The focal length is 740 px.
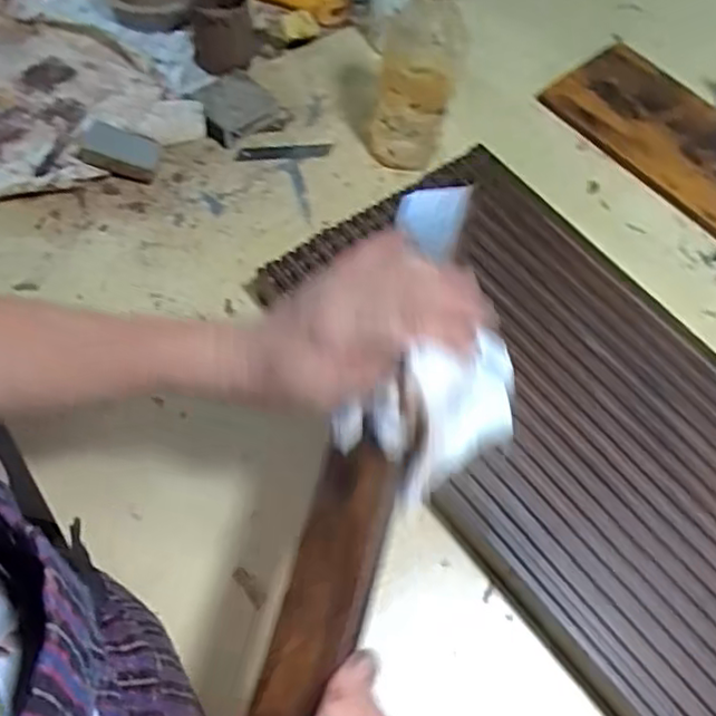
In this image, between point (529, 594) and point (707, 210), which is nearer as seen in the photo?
point (529, 594)

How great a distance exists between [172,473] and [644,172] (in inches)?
21.52

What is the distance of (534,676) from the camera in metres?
0.53

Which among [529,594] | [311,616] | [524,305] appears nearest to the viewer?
[311,616]

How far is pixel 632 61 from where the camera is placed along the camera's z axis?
2.555 feet

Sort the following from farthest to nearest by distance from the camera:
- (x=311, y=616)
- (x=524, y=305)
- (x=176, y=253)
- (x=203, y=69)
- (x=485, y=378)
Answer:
1. (x=203, y=69)
2. (x=176, y=253)
3. (x=524, y=305)
4. (x=485, y=378)
5. (x=311, y=616)

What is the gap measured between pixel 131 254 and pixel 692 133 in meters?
0.58

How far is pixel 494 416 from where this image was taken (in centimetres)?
43.2

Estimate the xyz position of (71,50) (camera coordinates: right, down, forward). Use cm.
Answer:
(-32.0, -34.3, 82.5)

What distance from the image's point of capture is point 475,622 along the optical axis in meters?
0.55

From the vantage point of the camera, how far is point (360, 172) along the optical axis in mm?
733

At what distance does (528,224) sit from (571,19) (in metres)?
0.32

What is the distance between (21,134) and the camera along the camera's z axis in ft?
2.52

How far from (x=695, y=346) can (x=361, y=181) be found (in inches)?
13.54

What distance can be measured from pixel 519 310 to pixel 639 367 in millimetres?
108

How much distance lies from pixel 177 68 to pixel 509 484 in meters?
0.58

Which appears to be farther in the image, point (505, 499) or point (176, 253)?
point (176, 253)

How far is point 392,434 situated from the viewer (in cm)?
39.7

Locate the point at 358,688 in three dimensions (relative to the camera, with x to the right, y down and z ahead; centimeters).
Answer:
(0.0, 15.4, 34.3)

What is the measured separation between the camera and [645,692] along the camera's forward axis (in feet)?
1.63

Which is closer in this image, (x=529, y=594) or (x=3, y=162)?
(x=529, y=594)

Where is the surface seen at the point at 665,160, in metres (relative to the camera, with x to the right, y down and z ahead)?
(0.319, -0.206, 0.767)

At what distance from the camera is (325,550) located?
392 mm
